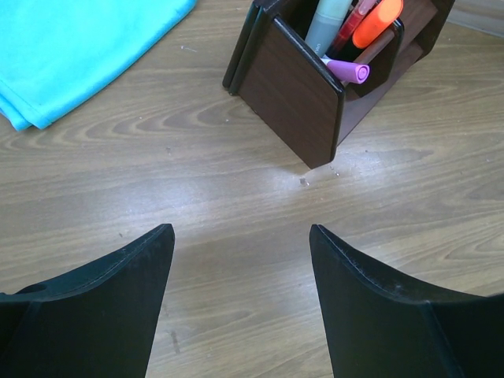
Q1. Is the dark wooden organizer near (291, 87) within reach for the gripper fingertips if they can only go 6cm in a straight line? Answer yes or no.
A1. No.

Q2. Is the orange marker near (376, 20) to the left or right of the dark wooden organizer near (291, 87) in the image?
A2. Right.

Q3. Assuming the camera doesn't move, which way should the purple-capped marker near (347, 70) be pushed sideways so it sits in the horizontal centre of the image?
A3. Left.

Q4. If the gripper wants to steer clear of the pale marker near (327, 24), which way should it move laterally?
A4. Left.

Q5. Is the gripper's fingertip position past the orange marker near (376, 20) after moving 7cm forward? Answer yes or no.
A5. No.

